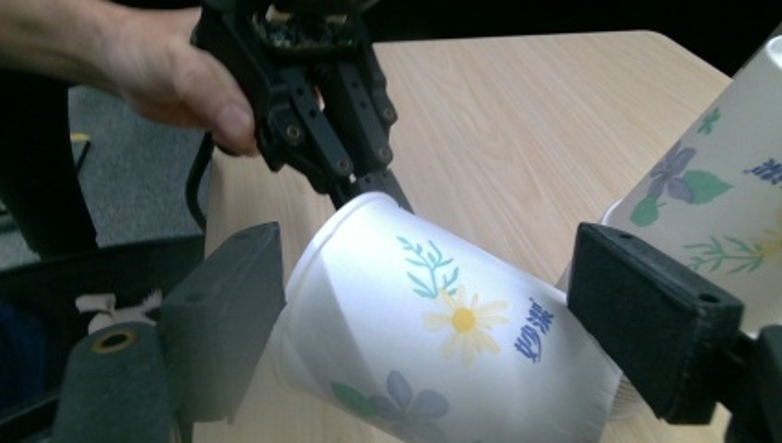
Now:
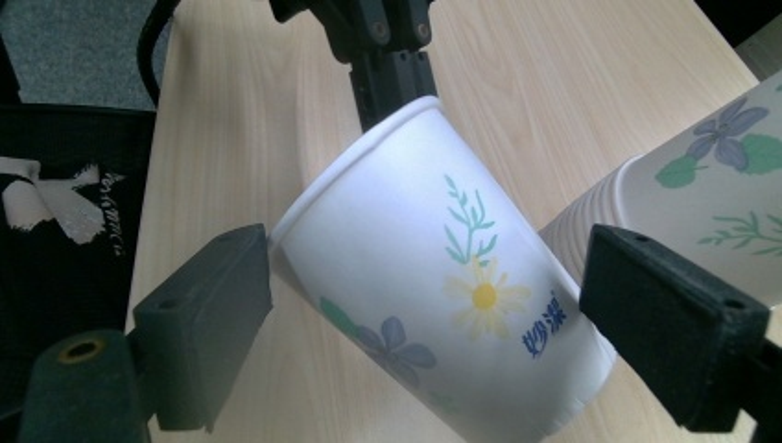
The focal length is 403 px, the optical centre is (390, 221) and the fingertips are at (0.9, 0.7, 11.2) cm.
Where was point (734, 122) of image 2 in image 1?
[675, 162]
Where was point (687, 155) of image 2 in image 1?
[648, 196]
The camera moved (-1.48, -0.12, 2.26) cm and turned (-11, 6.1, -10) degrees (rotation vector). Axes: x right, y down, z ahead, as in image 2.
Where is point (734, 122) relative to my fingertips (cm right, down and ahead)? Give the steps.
Match in image 1: (675, 162)
Lens distortion: small
Without the rotation = (675, 162) rotated by (11, -6.1, 10) degrees = (635, 133)
Parallax in x = 635 - 734 = -99 px
Pixels from centre = 635 - 390 = 245 px
Depth = (focal length * move right - pixels from centre * move ahead) / parallax = (403 * (-1.48) - 245 * 2.26) / (-99) = (-596.44 - 553.7) / (-99) = -1150.14 / (-99) = 11.6 cm
Right of the camera = (x - centre x) * depth / focal length = (734 - 390) * 11.6 / 403 = 9.9 cm
Down from the camera = (y - centre y) * depth / focal length = (122 - 221) * 11.6 / 403 = -2.8 cm
Offset = (right, down, depth) - fingertips = (9.9, -2.8, 11.6) - (0.9, 0.7, 11.2) = (9.0, -3.5, 0.4) cm
Would the fingertips close on that exact spot? no
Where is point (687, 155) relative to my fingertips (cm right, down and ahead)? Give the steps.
Match in image 1: (648, 196)
Lens distortion: small
Without the rotation = (648, 196) rotated by (11, -6.1, 10) degrees = (602, 161)
Parallax in x = 602 - 687 = -85 px
Pixels from centre = 602 - 390 = 212 px
Depth = (focal length * move right - pixels from centre * move ahead) / parallax = (403 * (-1.48) - 212 * 2.26) / (-85) = (-596.44 - 479.12) / (-85) = -1075.56 / (-85) = 12.7 cm
Right of the camera = (x - centre x) * depth / focal length = (687 - 390) * 12.7 / 403 = 9.4 cm
Down from the camera = (y - centre y) * depth / focal length = (155 - 221) * 12.7 / 403 = -2.1 cm
Offset = (right, down, depth) - fingertips = (9.4, -2.1, 12.7) - (0.9, 0.7, 11.2) = (8.5, -2.8, 1.5) cm
Would the fingertips close on that exact spot? no
